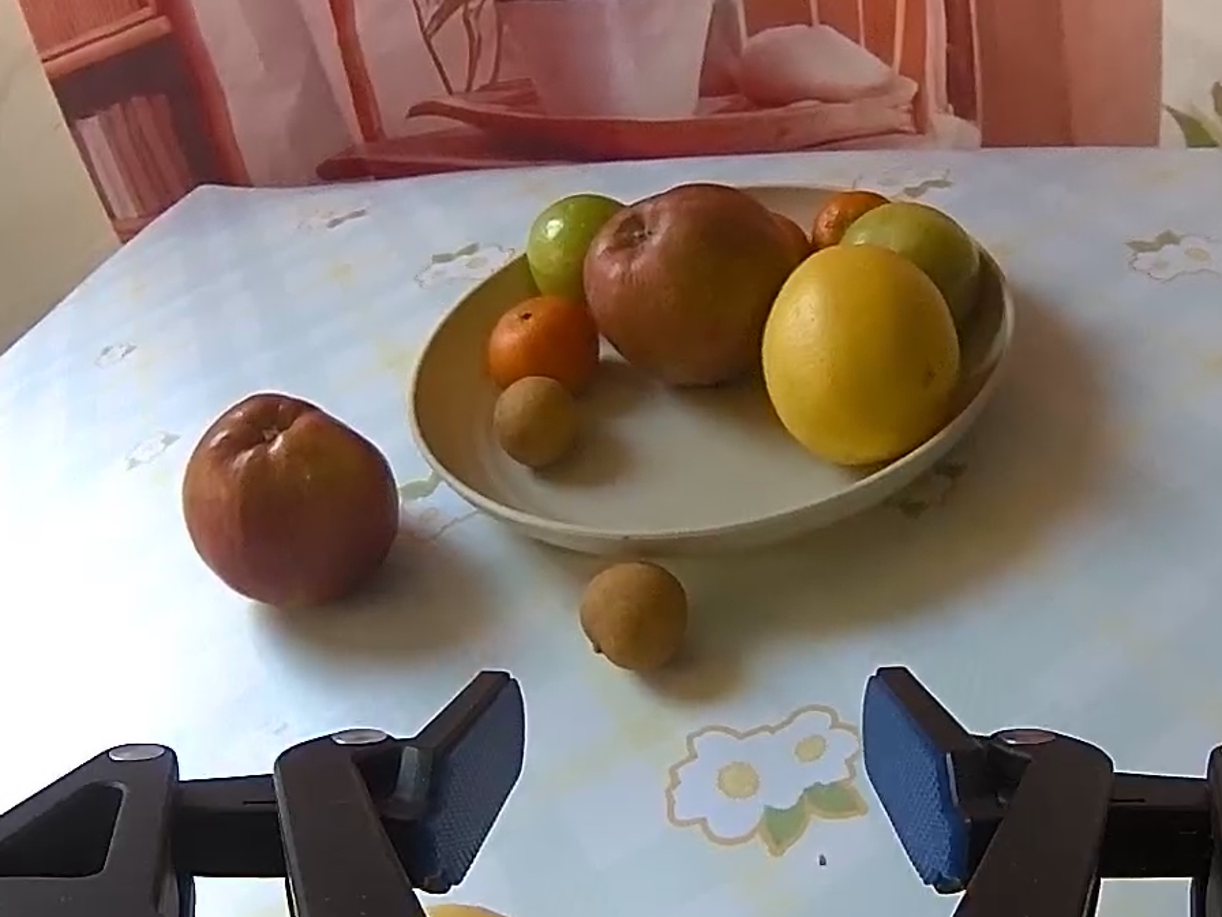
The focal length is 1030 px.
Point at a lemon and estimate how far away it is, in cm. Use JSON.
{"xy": [862, 337], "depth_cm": 26.4}
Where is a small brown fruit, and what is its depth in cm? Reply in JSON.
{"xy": [636, 602], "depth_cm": 24.8}
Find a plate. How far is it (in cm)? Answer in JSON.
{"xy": [673, 472], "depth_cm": 30.7}
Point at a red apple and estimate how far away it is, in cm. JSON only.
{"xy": [287, 497], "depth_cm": 26.5}
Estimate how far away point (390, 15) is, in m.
0.61
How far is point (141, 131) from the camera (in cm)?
71.4
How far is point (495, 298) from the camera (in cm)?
37.4
